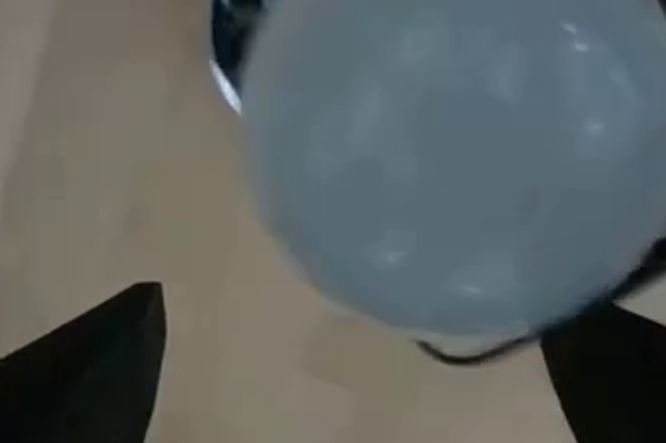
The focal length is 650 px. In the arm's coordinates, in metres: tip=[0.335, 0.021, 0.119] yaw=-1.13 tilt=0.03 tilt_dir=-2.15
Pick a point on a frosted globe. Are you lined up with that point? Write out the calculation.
Frosted globe: at (469, 94)
Where the gripper would land: (321, 123)
Gap right in the image ≈ 0.011 m
Gap up in the image ≈ 0.040 m
Image right, in the arm's axes = (cos(yaw), sin(yaw)) = (cos(-1.13), sin(-1.13)) = (0.427, -0.904)
Image up, in the arm's axes = (-sin(yaw), cos(yaw)) = (0.904, 0.427)
Move = gap right × image right + gap up × image up = 0.011 × (0.427, -0.904) + 0.040 × (0.904, 0.427) = (0.041, 0.007) m
New position = tip + move = (0.335, 0.021) + (0.041, 0.007) = (0.376, 0.028) m
Distance to move = √(0.041² + 0.007²) = 0.042 m
Lined up (within 0.02 m)? 0.042 ≥ 0.02, so no
